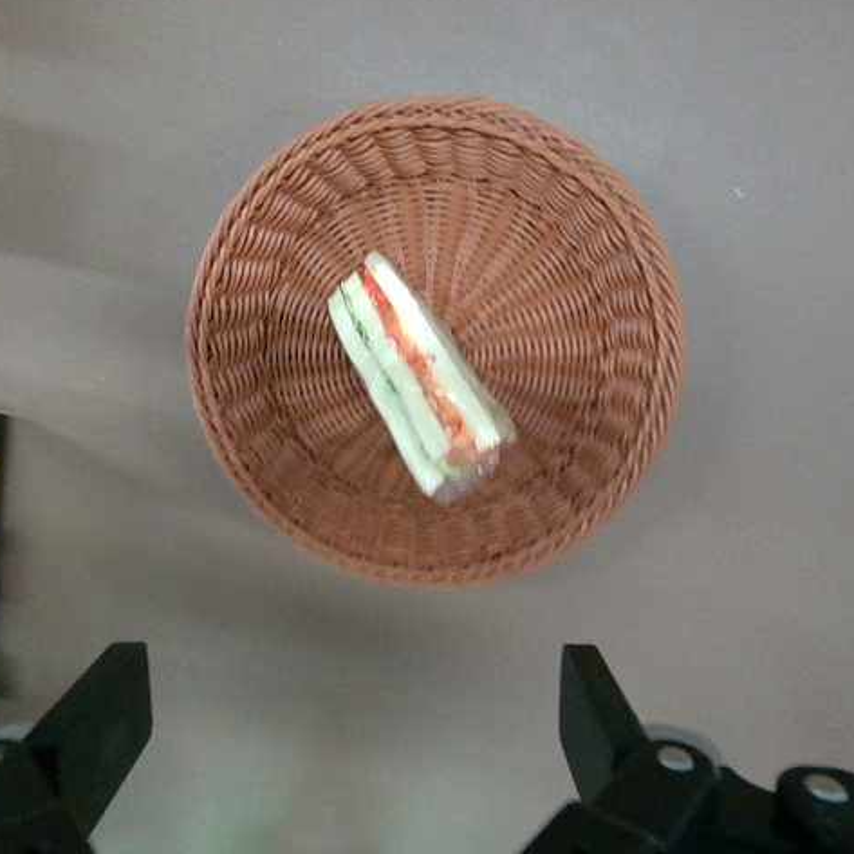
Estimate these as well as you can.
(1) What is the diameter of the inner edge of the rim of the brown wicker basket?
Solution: 27.6 cm
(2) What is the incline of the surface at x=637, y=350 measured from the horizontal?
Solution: 60°
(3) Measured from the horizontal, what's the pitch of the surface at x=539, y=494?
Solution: 53°
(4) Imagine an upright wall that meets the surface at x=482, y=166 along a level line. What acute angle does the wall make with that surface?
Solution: 30°
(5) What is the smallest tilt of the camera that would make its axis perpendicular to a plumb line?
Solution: 73°
